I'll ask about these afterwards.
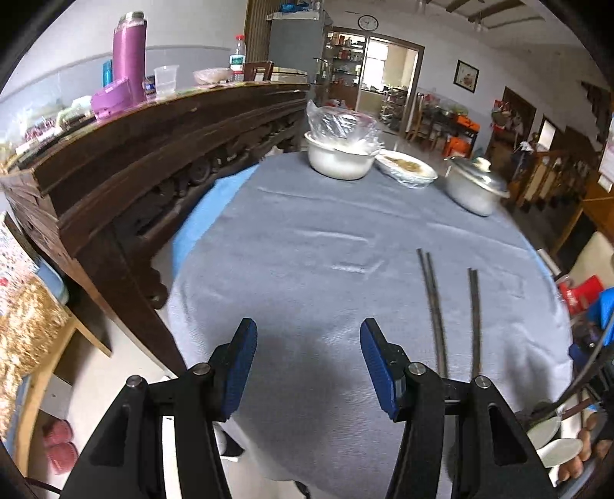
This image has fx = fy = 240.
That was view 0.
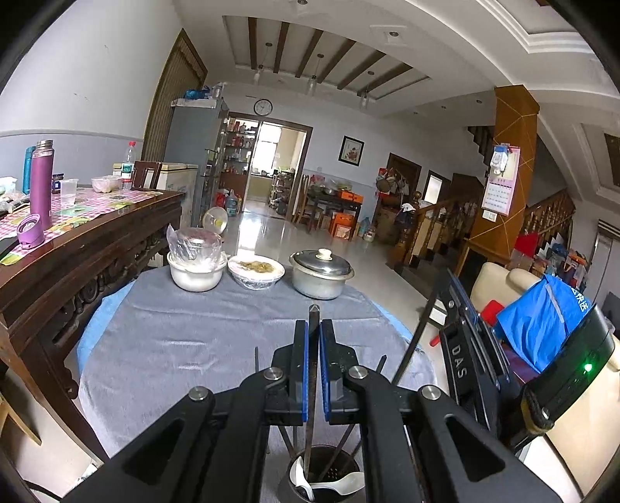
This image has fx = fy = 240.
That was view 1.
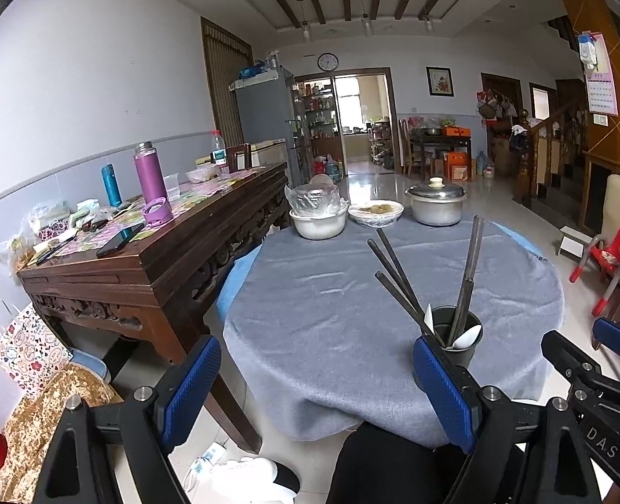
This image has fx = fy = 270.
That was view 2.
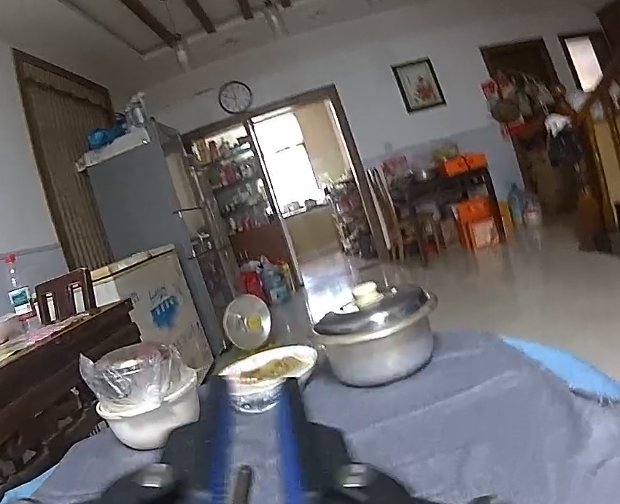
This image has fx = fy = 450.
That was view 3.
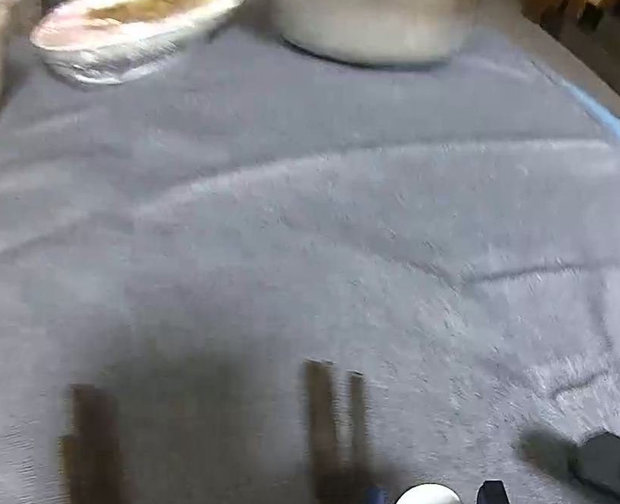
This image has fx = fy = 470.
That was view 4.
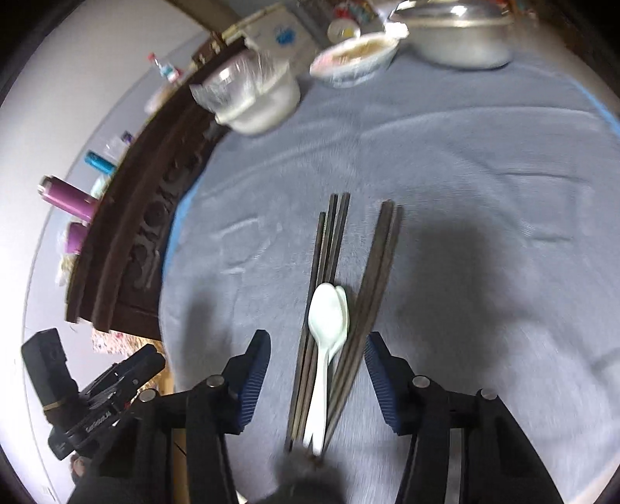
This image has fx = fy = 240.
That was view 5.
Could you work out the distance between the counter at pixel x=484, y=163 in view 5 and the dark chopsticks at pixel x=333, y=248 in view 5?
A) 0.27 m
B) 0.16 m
B)
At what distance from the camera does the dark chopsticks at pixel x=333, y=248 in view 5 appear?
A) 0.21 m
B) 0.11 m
A)
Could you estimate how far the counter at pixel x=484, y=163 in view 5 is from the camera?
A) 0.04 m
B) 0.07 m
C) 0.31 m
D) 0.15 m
D)
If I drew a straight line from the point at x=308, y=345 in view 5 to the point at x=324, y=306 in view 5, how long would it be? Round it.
0.04 m.
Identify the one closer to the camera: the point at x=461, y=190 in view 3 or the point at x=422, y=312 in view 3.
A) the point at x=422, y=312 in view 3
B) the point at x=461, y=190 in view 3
A)
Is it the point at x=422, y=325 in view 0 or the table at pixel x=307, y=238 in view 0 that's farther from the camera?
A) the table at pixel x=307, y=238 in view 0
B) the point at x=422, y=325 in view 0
A)
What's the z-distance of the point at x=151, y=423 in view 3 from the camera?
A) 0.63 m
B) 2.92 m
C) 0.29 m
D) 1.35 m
A)
